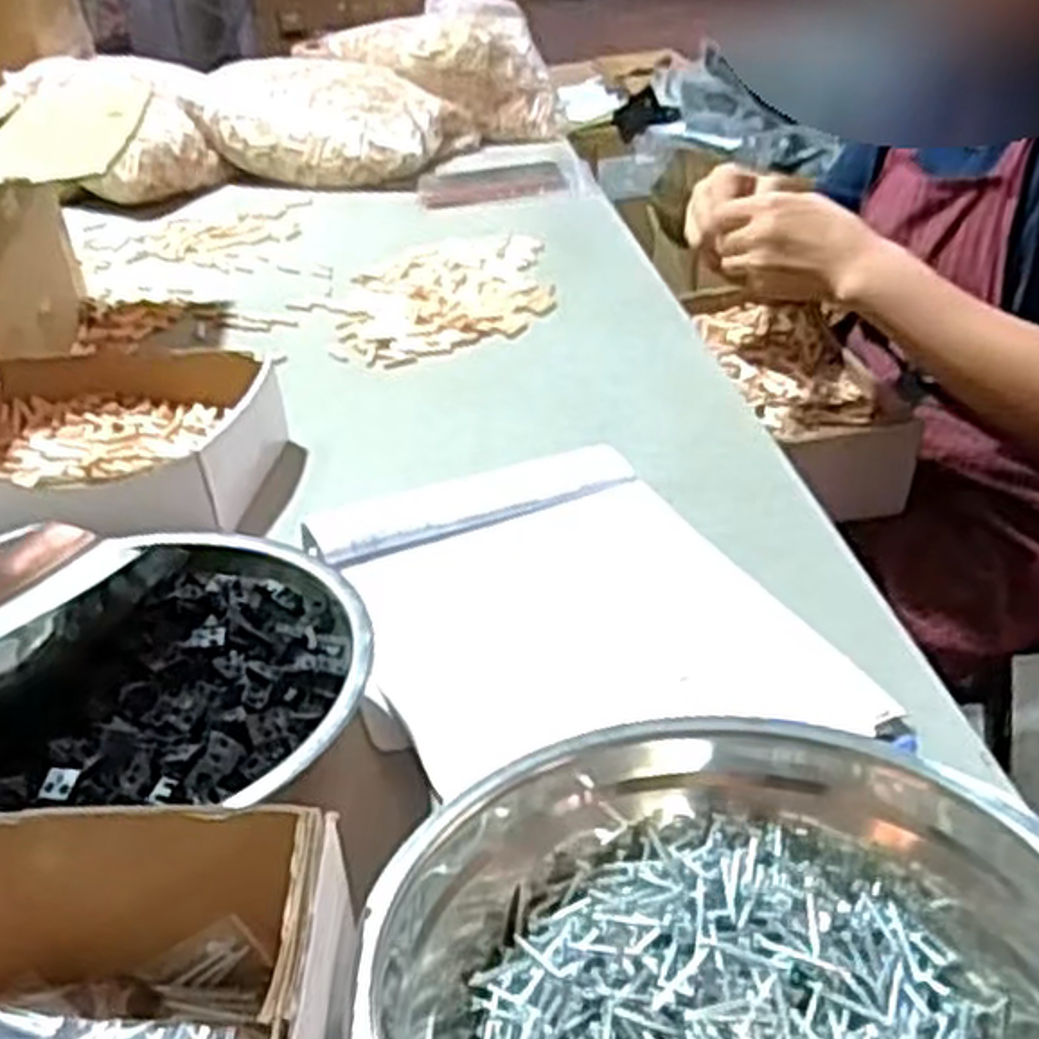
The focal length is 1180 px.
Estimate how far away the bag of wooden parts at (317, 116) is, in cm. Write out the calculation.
Edge pixels: (199, 123), (470, 123)
Actual size ≈ 33.0 cm
Apparent size = 470 − 199 = 271 px
Depth = focal length × actual size ÷ apparent size = 1180 × 33.0 ÷ 271 = 143.7 cm
